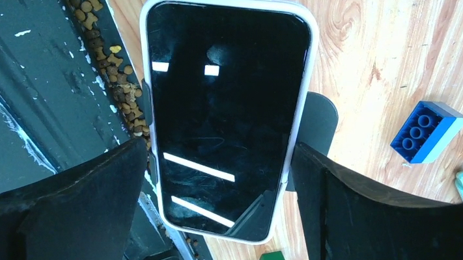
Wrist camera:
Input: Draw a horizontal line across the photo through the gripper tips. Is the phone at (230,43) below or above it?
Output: Above.
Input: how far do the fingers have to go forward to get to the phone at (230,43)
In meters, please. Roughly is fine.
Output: About 0.01 m.
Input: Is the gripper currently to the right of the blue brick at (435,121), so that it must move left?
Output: Nope.
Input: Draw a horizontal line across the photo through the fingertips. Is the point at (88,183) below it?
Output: Yep.
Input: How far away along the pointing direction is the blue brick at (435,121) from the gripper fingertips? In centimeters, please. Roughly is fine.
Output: About 10 cm.
